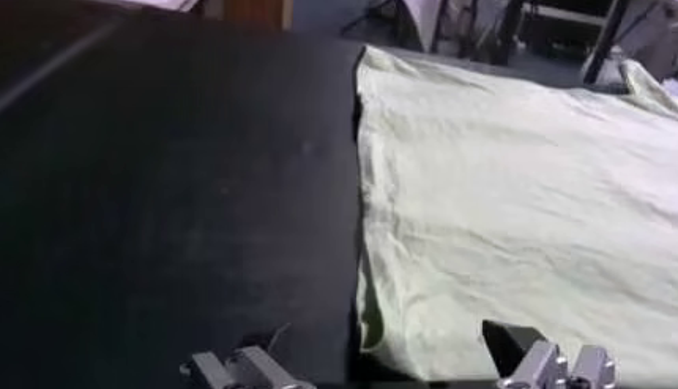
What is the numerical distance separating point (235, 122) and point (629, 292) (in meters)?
0.300

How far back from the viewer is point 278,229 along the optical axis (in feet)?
1.000

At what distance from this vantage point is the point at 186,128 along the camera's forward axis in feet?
1.282

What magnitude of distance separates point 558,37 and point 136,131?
401.9 cm

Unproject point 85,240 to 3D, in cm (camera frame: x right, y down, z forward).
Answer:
(-13.0, 2.4, 27.4)

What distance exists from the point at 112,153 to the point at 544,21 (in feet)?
13.142

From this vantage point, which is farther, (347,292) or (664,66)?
(664,66)

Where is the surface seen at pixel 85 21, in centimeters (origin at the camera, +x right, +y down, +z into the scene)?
(-25.5, -17.5, 54.4)

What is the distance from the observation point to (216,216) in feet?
1.006

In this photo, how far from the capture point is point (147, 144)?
1.190 feet

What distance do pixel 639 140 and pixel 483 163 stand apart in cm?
21.0

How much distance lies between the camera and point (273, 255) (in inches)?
11.17

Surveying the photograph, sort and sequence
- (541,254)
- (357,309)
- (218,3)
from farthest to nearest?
1. (218,3)
2. (541,254)
3. (357,309)

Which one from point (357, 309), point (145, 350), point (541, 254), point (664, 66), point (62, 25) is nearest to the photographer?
point (145, 350)

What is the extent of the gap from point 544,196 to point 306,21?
10.782ft

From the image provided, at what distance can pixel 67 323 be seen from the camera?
22.7cm

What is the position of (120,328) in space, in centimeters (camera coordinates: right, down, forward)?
(-9.5, 5.8, 22.9)

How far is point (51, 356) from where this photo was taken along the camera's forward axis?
0.212 metres

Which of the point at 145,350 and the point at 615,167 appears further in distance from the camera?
the point at 615,167

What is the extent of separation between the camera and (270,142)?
0.392 meters

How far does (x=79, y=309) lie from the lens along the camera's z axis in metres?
0.234

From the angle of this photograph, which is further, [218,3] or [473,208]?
[218,3]

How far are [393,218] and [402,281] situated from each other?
0.176ft
